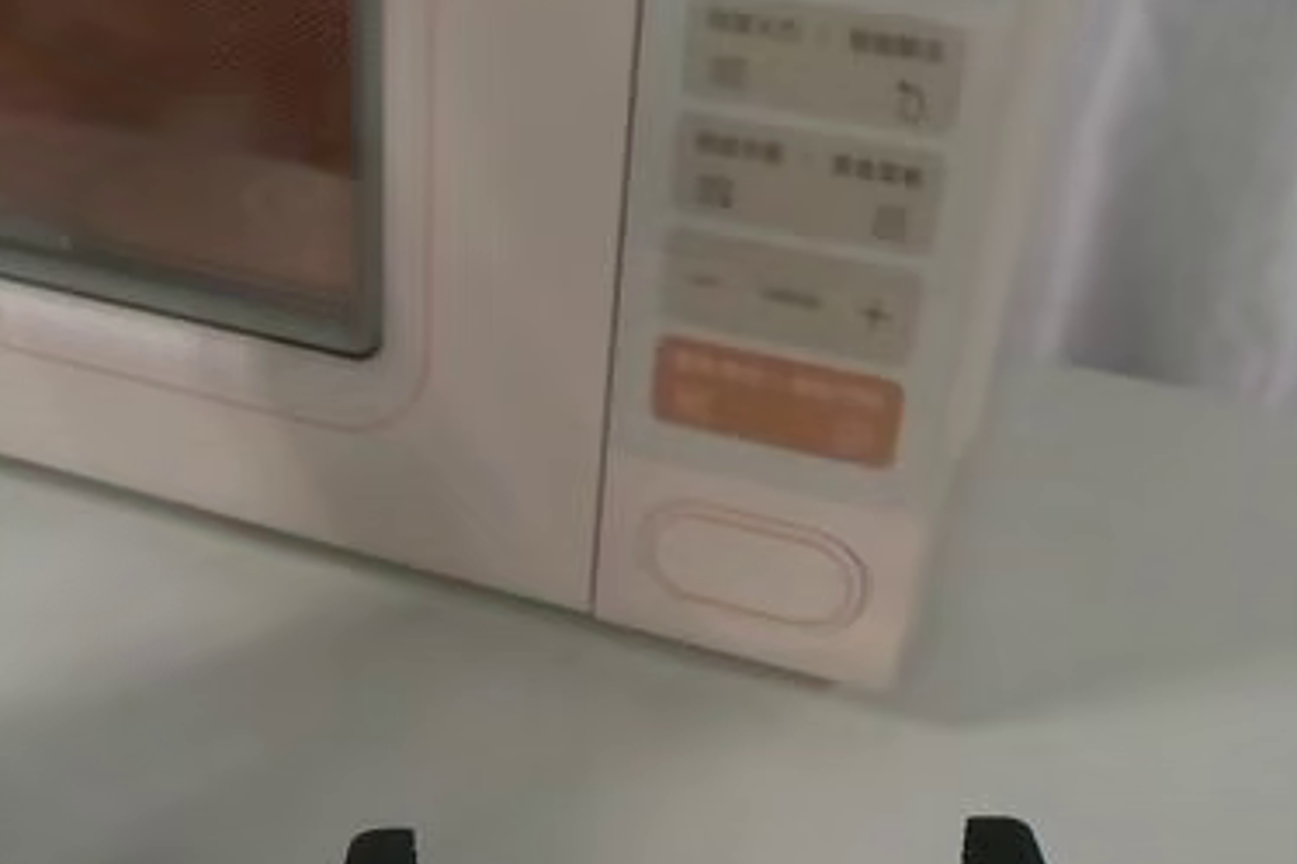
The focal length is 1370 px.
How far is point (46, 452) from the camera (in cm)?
40.8
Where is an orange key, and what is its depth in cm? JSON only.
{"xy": [775, 407], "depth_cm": 32.0}
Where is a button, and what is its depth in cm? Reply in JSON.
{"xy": [757, 570], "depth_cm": 34.1}
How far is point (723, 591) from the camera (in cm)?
34.7
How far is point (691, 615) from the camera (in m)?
0.354
